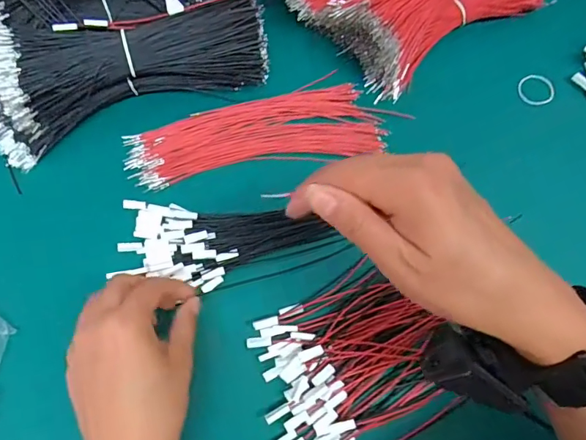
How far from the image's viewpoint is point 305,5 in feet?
1.43

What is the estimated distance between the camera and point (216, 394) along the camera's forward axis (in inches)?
14.00

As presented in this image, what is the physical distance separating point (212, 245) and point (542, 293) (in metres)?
0.24

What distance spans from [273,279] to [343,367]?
0.285ft

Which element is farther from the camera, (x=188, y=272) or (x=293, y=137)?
(x=293, y=137)

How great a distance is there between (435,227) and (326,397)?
0.18 meters

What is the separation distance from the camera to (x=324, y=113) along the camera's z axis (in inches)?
17.43

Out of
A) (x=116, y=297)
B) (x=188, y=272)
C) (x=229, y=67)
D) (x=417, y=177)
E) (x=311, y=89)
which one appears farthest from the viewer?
(x=311, y=89)

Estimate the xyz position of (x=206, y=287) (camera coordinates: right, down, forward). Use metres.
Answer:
(-0.071, 0.056, 0.374)

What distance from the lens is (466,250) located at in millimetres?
220

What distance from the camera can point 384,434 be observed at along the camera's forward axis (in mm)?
348

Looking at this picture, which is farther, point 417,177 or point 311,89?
point 311,89

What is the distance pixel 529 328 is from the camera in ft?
0.75

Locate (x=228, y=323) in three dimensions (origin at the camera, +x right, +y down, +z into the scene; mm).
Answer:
(-53, 84, 372)

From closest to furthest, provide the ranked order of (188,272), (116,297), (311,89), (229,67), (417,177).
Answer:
1. (417,177)
2. (116,297)
3. (188,272)
4. (229,67)
5. (311,89)

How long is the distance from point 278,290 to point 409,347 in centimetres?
11.0

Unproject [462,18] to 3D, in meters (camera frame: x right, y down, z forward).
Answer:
(0.168, -0.200, 0.471)

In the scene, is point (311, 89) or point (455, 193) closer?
point (455, 193)

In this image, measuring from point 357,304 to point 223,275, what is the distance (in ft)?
0.36

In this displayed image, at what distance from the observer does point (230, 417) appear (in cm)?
35.2

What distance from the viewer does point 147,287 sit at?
1.020 ft

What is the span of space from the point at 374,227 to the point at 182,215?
0.677 feet

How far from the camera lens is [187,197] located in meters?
0.40
